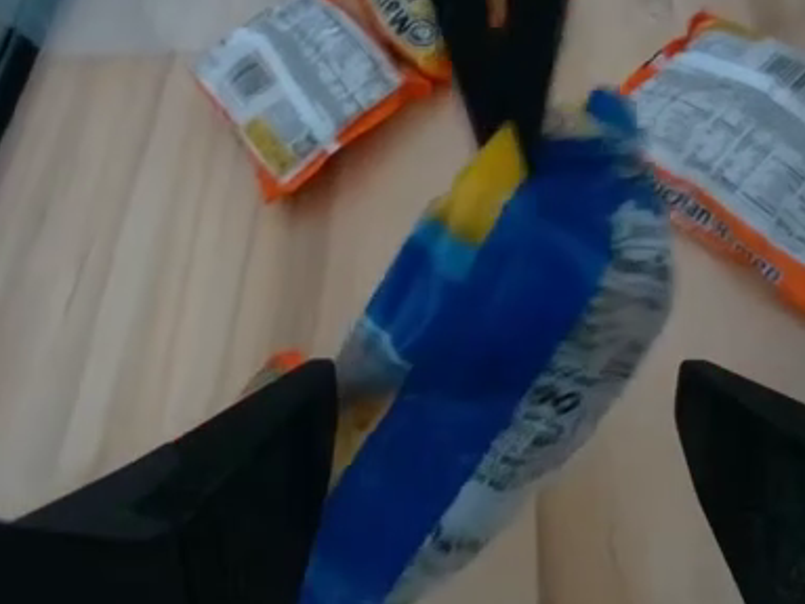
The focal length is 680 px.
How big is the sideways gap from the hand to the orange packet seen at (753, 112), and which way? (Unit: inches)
5.0 in to the right, approximately.
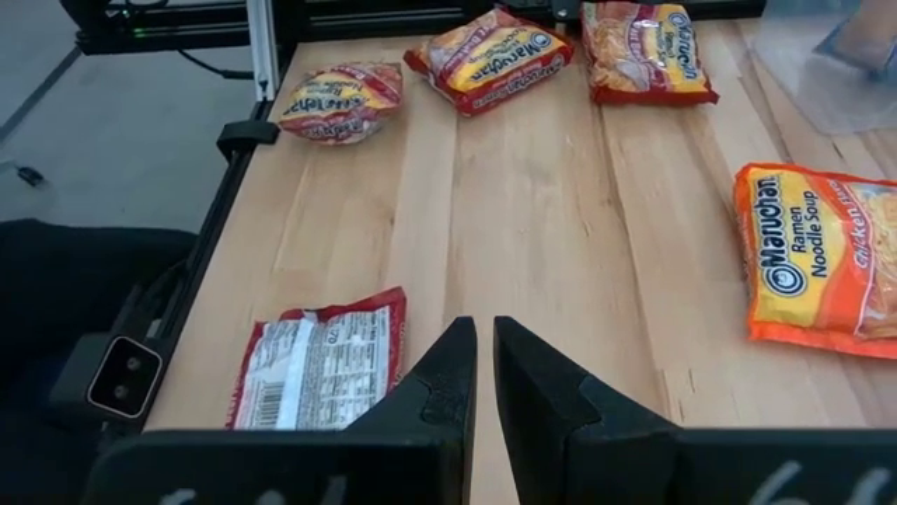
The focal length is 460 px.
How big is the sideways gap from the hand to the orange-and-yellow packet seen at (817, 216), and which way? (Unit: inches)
9.4 in to the right, approximately.
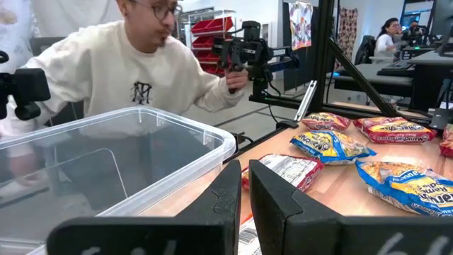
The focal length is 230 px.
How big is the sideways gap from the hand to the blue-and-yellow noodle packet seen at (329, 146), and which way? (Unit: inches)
7.8 in to the right, approximately.
